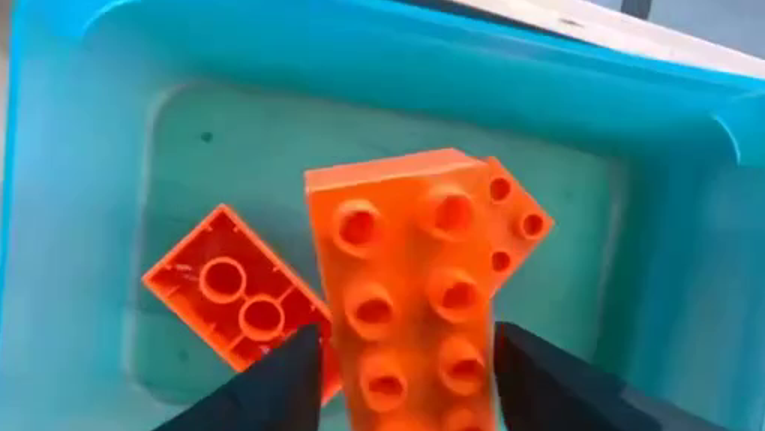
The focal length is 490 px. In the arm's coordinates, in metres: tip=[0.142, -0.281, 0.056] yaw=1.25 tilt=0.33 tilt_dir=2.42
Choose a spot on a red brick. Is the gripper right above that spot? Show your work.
Red brick: pixel (407, 328)
Where the gripper would land: (414, 341)
Gap right in the picture ~ -0.005 m
Gap up in the picture ~ 0.006 m
Picture right, in the arm's axes = (cos(yaw), sin(yaw)) = (cos(1.25), sin(1.25)) = (0.315, 0.949)
Picture up, in the arm's axes = (-sin(yaw), cos(yaw)) = (-0.949, 0.315)
Move = gap right * picture right + gap up * picture up = -0.005 * (0.315, 0.949) + 0.006 * (-0.949, 0.315) = (-0.007, -0.003) m
Goal = tip + move = (0.142, -0.281) + (-0.007, -0.003) = (0.135, -0.284) m
Length of the move = sqrt((-0.007)**2 + (-0.003)**2) = 0.008 m
Lined up (within 0.02 m)? 0.008 < 0.02, so yes
